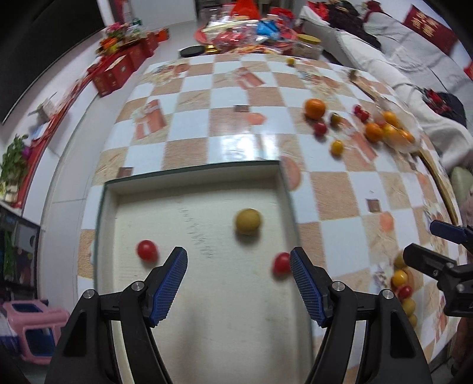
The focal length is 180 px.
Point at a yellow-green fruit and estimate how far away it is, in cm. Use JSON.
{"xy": [248, 221], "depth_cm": 16.9}
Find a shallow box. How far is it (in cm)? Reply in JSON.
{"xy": [192, 180], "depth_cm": 19.9}
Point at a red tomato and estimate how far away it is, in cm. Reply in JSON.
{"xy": [147, 250], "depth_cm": 16.1}
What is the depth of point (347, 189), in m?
0.210
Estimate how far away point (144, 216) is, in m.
0.193
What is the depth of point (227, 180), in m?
0.207
